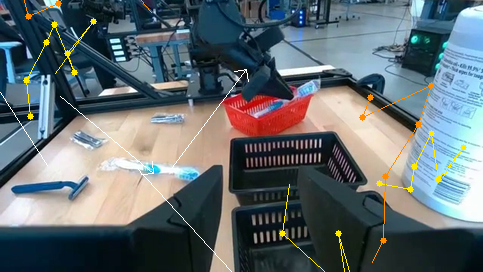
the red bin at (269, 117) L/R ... Right.
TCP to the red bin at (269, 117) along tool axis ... 32.5 cm.
